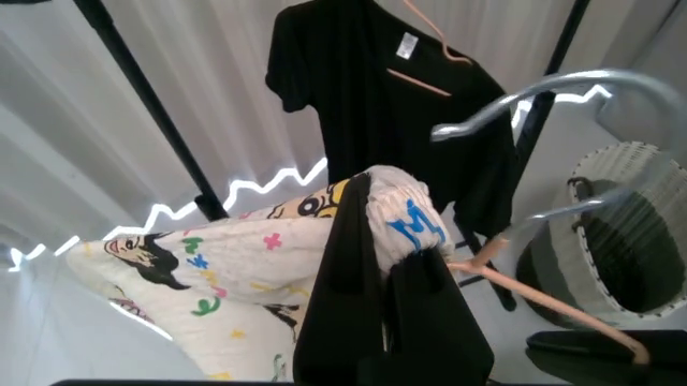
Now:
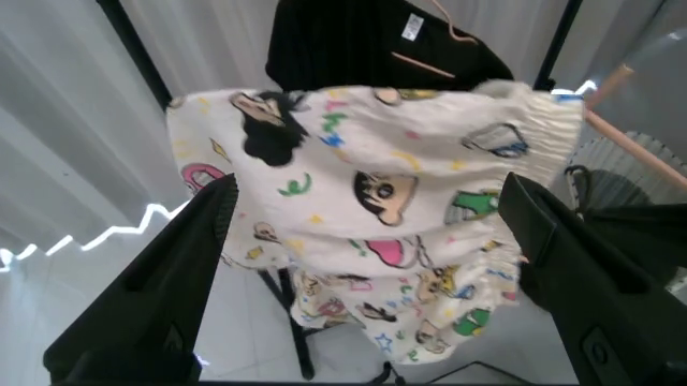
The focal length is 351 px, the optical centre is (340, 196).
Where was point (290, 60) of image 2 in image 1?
[288, 73]
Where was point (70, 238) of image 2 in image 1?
[77, 239]
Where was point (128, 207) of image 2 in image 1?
[133, 208]
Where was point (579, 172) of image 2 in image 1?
[580, 183]
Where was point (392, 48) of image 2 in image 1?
[388, 65]
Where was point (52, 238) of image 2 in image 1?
[59, 238]
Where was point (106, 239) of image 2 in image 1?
[112, 239]
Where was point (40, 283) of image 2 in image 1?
[48, 282]
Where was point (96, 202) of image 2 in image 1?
[102, 203]
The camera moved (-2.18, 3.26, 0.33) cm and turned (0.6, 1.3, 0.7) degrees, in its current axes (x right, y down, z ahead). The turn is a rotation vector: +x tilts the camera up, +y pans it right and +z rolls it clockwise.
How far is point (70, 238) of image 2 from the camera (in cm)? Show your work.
In image 1: (77, 239)
Lens distortion: small
Corrected for the turn = (77, 239) rotated by (-0.6, -1.3, -0.7) degrees = (65, 247)
Parallax in y = 247 - 238 = 9 px, too small to triangulate
Estimated depth ≈ 145.7 cm
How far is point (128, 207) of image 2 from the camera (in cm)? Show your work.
In image 1: (133, 208)
Lens distortion: small
Corrected for the turn = (133, 208) rotated by (-0.6, -1.3, -0.7) degrees = (122, 214)
Parallax in y = 214 - 207 = 7 px, too small to triangulate
Estimated depth ≈ 145.2 cm
